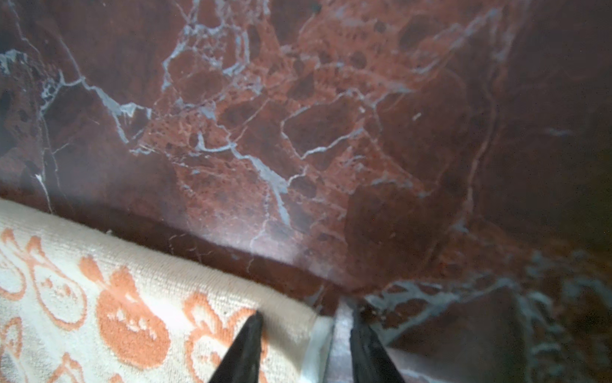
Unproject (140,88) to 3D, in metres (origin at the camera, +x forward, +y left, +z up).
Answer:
(0.110, 0.074, 0.043)

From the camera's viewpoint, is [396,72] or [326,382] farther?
[326,382]

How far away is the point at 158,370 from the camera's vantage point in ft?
0.43

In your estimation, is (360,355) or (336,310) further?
(336,310)

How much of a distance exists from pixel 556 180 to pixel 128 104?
161mm

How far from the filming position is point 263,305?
0.10 m

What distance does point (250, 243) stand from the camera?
0.351 ft

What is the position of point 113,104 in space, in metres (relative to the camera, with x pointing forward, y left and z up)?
(0.117, 0.091, 0.039)

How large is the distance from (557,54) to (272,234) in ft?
0.33

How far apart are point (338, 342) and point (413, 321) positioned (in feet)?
0.10

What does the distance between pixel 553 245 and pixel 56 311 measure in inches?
9.62

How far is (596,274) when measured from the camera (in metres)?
0.07

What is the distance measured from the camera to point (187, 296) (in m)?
0.11

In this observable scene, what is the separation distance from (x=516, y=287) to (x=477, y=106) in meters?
0.05

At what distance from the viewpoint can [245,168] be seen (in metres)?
0.10

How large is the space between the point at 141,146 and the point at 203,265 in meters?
0.06

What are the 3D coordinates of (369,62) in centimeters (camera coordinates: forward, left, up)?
(7.9, -2.0, 3.8)

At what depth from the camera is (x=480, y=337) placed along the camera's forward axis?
0.09 meters

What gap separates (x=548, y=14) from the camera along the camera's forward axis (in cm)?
6.4

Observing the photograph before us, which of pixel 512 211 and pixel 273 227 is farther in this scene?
pixel 273 227

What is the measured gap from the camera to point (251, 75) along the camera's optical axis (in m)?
0.09
